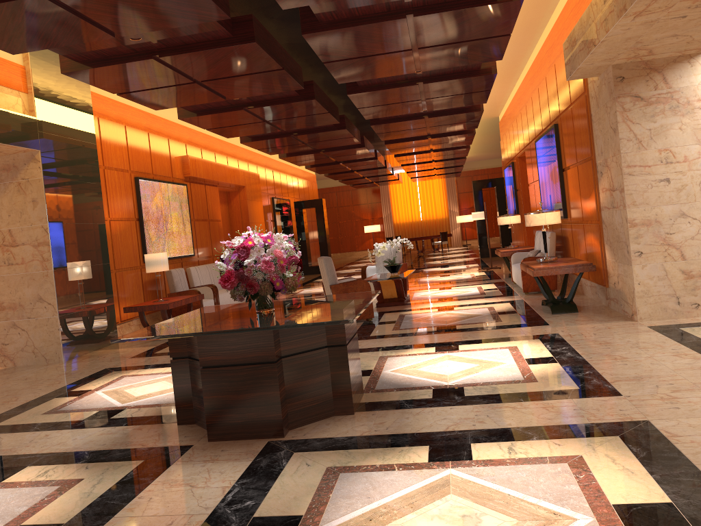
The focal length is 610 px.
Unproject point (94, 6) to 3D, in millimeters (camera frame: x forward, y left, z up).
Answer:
(4844, 2042, 1854)

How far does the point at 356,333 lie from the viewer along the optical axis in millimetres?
4700

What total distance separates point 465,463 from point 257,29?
188 inches

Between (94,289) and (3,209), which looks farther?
(94,289)

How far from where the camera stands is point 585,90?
7478 mm

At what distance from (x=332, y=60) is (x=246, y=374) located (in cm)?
433

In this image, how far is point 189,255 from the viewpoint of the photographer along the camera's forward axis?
39.1ft

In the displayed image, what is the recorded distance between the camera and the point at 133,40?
5978 millimetres

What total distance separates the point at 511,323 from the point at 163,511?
504cm

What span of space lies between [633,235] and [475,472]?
14.1ft

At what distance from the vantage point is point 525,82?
12.1 metres

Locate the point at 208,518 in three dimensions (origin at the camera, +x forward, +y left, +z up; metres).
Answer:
(2.86, 0.67, -1.32)

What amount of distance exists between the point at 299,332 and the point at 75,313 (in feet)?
17.2

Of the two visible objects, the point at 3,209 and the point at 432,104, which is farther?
the point at 432,104

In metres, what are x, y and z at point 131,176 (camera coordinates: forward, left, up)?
(10.12, 3.66, 1.04)

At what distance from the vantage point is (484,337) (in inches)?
254

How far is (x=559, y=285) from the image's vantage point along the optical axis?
402 inches

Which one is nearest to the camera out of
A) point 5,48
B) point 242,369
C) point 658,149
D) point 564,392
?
point 242,369

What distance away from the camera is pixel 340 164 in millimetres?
17835

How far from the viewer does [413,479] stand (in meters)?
3.06

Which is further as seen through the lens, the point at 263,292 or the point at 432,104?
the point at 432,104

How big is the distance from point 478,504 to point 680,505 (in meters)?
0.82

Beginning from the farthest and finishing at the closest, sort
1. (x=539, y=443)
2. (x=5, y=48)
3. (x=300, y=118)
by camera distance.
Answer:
(x=300, y=118) → (x=5, y=48) → (x=539, y=443)
